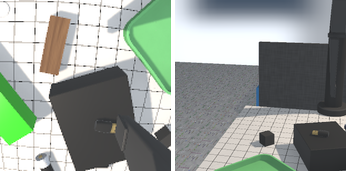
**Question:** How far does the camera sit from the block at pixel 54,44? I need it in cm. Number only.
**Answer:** 25.2

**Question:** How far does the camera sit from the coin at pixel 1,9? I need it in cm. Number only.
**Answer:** 24.2

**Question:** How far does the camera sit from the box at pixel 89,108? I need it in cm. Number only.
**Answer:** 24.8

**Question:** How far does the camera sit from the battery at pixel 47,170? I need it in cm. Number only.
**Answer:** 31.1

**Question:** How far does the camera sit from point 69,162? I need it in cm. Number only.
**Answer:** 33.4

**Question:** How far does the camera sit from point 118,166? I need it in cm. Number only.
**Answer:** 34.8

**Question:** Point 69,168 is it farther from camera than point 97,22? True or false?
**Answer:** True.

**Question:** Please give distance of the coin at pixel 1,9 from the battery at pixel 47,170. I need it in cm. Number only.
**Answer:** 26.5

